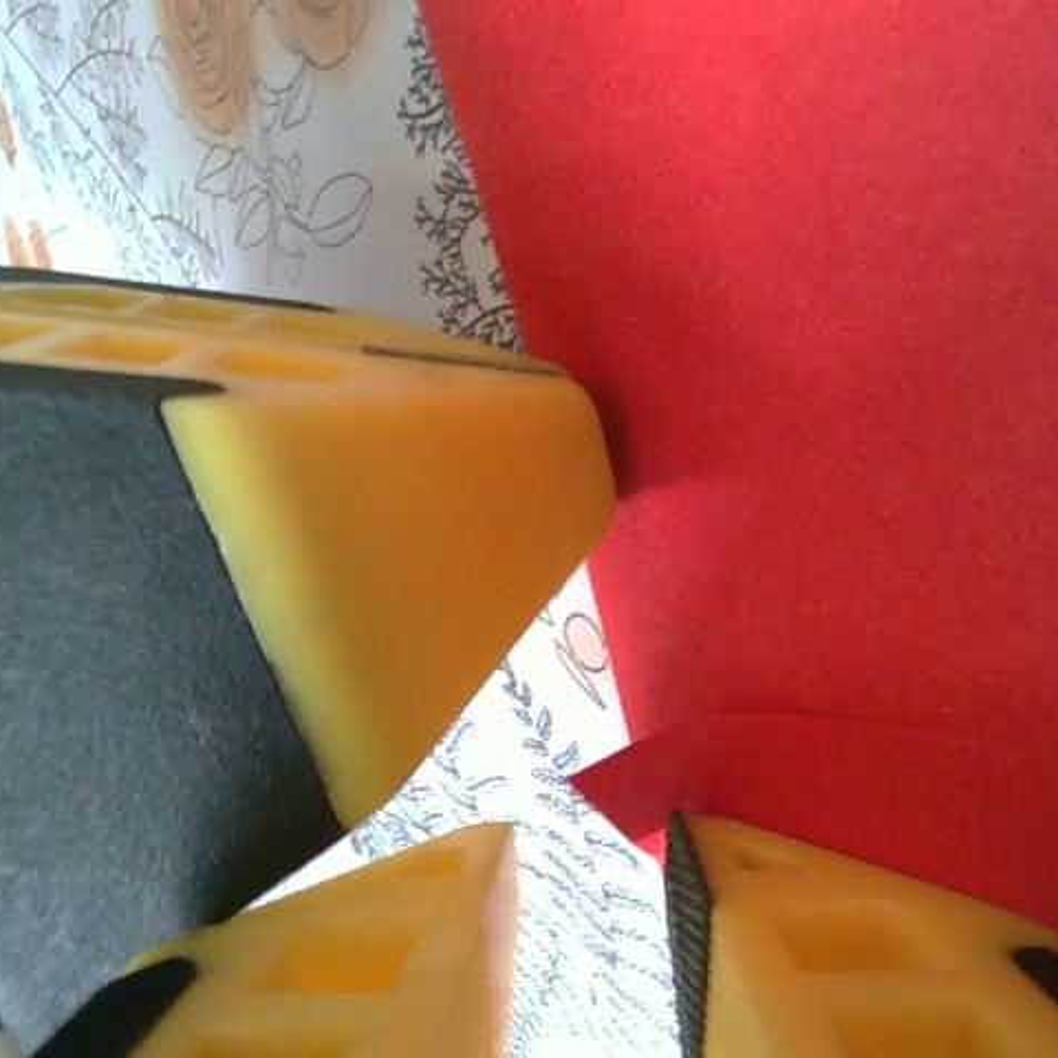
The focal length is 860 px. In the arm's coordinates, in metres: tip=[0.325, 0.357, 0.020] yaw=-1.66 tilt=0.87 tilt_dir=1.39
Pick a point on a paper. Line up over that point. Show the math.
Paper: pixel (915, 331)
Going straight down, the gripper lands at: (628, 839)
Error right in the image ~ 0.025 m
Error up in the image ~ 0.058 m
Image right, in the arm's axes = (cos(yaw), sin(yaw)) = (cos(-1.66), sin(-1.66)) = (-0.089, -0.996)
Image up, in the arm's axes = (-sin(yaw), cos(yaw)) = (0.996, -0.089)
Move = error right * image right + error up * image up = 0.025 * (-0.089, -0.996) + 0.058 * (0.996, -0.089) = (0.056, -0.030) m
Goal = tip + move = (0.325, 0.357) + (0.056, -0.030) = (0.381, 0.327) m
Length of the move = sqrt(0.056**2 + (-0.030)**2) = 0.064 m
Lined up already (within 0.02 m)? 0.064 >= 0.02, so no
